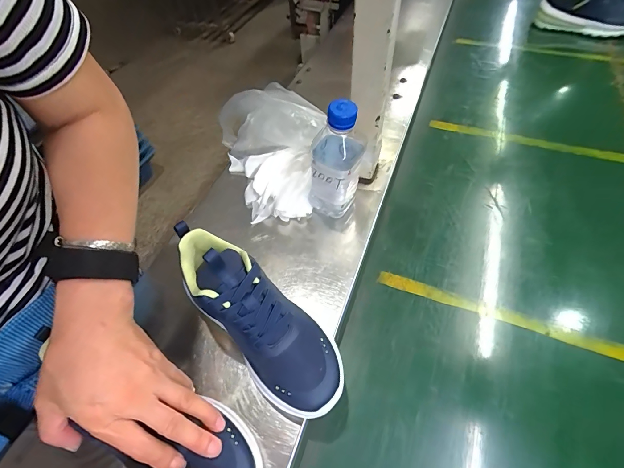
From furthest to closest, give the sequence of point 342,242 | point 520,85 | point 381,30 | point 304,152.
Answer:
point 520,85 > point 304,152 > point 342,242 > point 381,30

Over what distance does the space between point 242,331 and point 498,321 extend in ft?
0.994

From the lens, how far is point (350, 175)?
39.5cm

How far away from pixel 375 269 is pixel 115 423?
32.0 cm

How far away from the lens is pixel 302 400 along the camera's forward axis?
0.292 meters

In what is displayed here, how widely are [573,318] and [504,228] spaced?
0.461ft

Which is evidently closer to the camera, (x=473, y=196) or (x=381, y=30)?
(x=381, y=30)

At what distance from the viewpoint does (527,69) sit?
30.59 inches

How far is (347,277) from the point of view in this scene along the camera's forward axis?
408 millimetres

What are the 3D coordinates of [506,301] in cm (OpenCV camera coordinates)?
(24.3, 8.4, 40.5)

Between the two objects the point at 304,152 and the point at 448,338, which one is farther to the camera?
the point at 304,152

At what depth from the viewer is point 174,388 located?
26.5 cm

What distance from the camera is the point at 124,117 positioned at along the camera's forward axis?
291mm

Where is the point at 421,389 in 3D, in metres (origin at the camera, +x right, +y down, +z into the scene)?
(0.120, 0.169, 0.354)

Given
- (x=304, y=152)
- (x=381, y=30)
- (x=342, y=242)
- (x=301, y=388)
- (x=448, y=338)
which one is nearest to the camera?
(x=301, y=388)

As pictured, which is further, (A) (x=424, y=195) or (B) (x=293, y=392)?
(A) (x=424, y=195)

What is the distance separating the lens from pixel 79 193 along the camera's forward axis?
26.1 cm

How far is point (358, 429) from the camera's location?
33.7 centimetres

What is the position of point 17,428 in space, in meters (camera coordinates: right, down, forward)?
(-0.367, 0.242, 0.405)

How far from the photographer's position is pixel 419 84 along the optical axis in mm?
617

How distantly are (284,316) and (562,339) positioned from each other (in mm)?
324

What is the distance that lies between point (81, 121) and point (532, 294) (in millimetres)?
514

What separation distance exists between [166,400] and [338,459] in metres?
0.181
